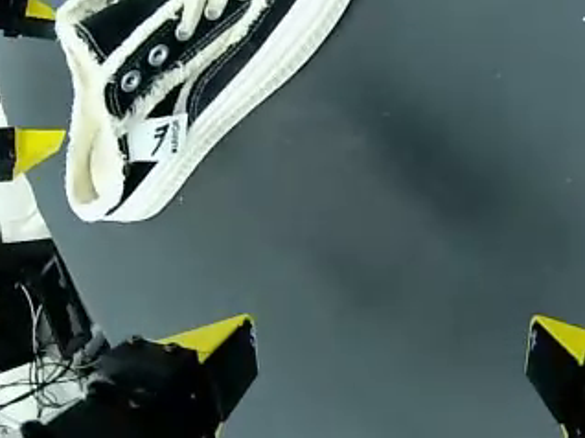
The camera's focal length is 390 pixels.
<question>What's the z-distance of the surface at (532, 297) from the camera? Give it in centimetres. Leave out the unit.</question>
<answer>18.1</answer>
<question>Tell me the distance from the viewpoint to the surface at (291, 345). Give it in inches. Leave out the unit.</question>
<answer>9.4</answer>
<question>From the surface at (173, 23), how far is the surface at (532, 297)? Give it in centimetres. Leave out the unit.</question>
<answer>23.3</answer>
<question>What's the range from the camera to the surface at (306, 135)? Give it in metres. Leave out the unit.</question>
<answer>0.224</answer>
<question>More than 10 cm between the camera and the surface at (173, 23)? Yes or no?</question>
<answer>yes</answer>
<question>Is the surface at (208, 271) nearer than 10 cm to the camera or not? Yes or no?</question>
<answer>no</answer>
